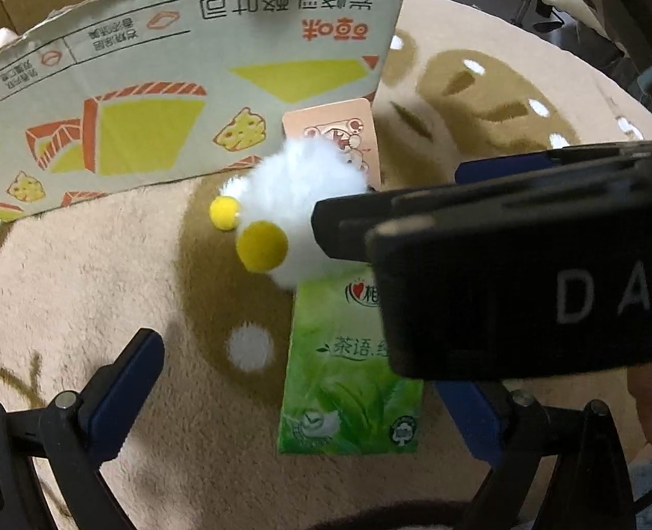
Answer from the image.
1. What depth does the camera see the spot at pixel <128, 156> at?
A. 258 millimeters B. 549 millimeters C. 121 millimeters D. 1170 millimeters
C
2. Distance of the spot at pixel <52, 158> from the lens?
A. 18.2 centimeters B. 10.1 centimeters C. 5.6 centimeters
B
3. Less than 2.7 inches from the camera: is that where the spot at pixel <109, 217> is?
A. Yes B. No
B
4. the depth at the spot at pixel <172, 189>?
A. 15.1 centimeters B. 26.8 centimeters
A
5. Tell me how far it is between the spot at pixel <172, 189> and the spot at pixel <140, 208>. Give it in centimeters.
2.1 centimeters
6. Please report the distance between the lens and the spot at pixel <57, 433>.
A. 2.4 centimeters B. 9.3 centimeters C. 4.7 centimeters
C
